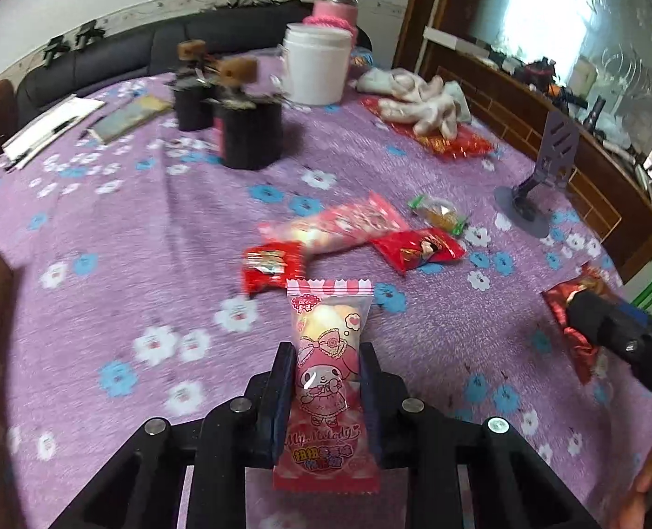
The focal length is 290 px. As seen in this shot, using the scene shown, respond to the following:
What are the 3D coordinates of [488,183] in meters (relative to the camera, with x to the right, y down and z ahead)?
(0.187, -0.096, 0.283)

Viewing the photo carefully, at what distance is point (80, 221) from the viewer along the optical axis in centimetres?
16.9

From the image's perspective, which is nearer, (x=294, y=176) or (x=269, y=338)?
(x=269, y=338)

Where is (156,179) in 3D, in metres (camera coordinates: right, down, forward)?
(-0.143, -0.074, 0.204)

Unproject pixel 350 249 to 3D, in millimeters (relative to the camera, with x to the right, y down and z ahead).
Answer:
(17, -10, 190)

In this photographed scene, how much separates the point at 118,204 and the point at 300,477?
0.748ft

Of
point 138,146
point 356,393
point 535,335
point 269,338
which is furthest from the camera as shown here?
point 138,146

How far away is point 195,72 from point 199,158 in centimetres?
14.4

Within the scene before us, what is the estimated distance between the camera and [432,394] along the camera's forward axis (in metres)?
0.14

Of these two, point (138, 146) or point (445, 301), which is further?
point (138, 146)

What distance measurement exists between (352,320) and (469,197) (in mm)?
183

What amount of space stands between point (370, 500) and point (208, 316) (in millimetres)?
128

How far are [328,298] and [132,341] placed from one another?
0.11m

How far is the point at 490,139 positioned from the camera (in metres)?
0.36

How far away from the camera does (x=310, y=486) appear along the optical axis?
0.08m

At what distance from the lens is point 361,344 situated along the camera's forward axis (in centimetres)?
11.5

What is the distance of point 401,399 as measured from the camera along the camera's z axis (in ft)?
0.27

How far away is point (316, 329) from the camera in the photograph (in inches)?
4.54

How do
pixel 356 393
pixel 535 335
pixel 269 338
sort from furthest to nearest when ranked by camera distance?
pixel 535 335 > pixel 269 338 > pixel 356 393

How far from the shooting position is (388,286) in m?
0.18

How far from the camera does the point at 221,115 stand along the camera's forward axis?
19.0 cm

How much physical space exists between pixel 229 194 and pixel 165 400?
149 millimetres
